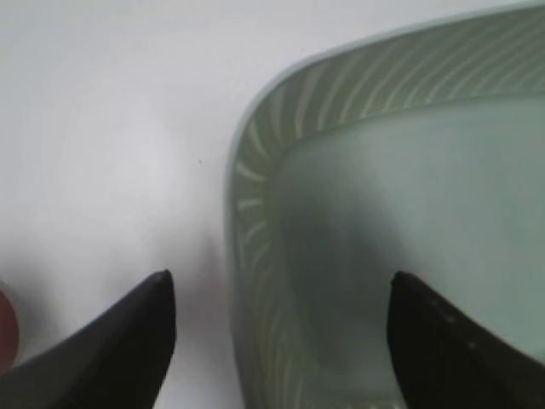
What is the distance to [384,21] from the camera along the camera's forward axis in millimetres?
200

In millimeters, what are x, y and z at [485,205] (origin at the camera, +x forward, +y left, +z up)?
(197, -99, -6)

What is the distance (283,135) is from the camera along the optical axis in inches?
7.55

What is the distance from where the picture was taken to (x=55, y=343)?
0.187 meters

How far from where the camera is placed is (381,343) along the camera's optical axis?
0.191 m

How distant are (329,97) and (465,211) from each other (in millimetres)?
83

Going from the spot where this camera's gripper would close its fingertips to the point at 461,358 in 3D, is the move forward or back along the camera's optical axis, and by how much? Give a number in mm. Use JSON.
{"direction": "back", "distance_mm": 42}

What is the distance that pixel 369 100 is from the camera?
191 millimetres

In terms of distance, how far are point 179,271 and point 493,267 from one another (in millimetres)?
145

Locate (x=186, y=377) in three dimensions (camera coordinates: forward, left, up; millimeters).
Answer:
(188, 39, -83)

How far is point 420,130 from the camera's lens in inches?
7.71

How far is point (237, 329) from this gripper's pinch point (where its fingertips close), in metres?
0.076

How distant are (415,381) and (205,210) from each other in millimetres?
119

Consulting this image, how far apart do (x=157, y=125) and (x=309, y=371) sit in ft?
0.431

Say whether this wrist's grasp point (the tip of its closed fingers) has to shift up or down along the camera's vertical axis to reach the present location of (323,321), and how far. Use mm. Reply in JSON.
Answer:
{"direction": "down", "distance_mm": 26}

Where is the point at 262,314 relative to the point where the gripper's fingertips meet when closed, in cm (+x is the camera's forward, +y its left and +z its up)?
(6.6, 0.8, -2.2)

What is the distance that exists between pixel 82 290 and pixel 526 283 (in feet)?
0.668

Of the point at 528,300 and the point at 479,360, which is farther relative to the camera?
the point at 528,300

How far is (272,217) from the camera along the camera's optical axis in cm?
19.1

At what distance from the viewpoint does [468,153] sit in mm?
197

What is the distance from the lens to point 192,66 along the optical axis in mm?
195

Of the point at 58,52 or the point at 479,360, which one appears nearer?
the point at 479,360

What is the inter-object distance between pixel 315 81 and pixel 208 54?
5.2 cm

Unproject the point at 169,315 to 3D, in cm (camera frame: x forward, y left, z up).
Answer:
(11.5, 2.9, -3.4)

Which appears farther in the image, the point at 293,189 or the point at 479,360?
the point at 293,189
